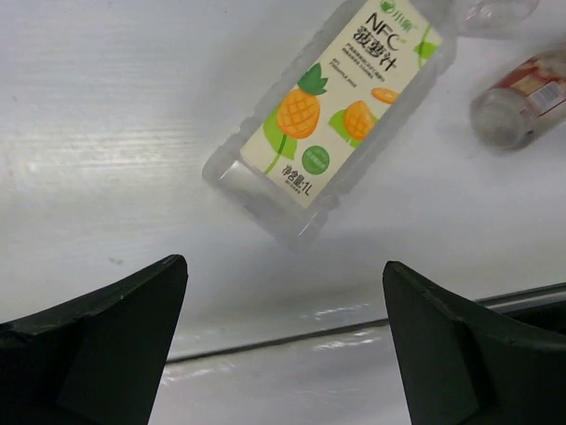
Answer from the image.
Question: A crop window is centered on the white-orange-green label located at (307, 139). To re-center it on the labelled bottle located at (549, 88), which way should it slide, left or right?
Answer: right

Question: If a cursor that belongs on the white-orange-green label located at (307, 139) sat on the labelled bottle located at (549, 88) instead, which way would it be off, right or left?
Answer: right

